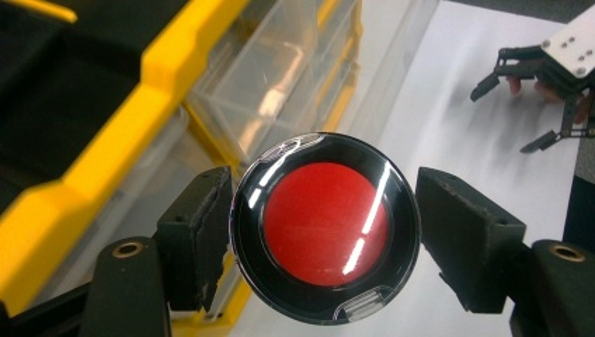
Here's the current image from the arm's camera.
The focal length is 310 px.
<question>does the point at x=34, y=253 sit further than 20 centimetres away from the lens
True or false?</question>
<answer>false</answer>
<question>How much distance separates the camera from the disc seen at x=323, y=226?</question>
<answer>8.4 centimetres</answer>
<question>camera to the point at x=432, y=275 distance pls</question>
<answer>37.4 centimetres</answer>
